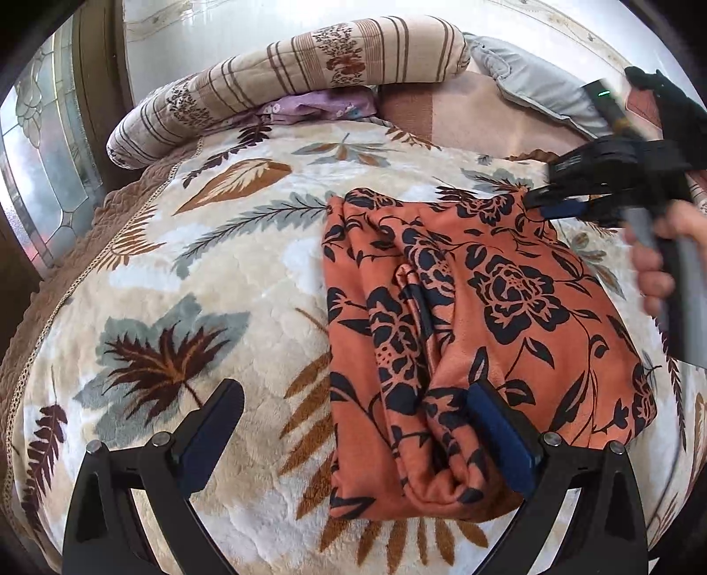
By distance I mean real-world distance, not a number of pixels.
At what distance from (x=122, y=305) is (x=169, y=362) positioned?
102 mm

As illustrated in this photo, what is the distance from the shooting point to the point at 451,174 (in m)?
0.377

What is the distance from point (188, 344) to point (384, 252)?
15.1cm

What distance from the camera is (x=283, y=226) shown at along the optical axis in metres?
0.260

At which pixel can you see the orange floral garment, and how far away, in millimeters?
[468, 319], 128 millimeters

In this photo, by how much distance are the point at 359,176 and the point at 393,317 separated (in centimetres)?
26.3

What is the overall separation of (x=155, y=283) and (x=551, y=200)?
0.380 metres

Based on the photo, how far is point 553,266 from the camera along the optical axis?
0.561 feet

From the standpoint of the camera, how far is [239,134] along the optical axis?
0.421m

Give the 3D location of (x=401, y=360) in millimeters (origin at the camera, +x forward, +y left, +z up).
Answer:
(122, -23, -26)

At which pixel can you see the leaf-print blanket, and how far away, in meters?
(185, 274), 0.216 meters

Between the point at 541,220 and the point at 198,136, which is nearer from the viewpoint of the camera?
the point at 541,220

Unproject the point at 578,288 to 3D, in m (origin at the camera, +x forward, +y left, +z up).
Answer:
(0.150, -0.168, 0.012)

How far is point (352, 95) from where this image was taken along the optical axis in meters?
0.406

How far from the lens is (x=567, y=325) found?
12.3 centimetres

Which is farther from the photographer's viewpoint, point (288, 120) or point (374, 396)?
point (288, 120)

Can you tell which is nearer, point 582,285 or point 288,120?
point 582,285

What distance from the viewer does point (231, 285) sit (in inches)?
8.15

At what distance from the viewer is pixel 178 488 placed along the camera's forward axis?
4.7 cm
